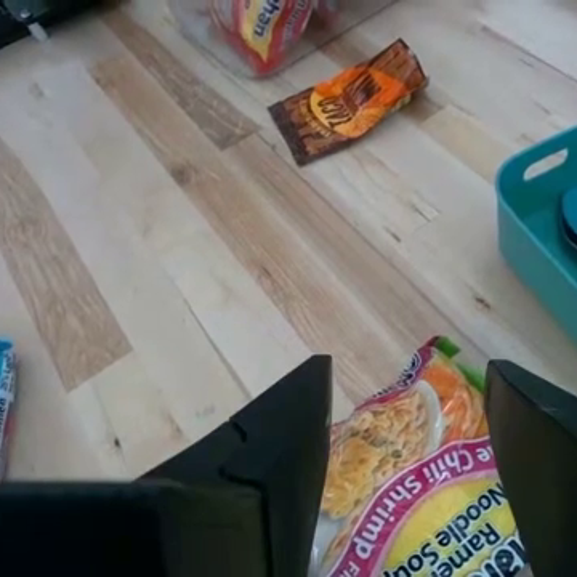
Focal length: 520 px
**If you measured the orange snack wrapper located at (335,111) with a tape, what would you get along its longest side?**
11.9 cm.

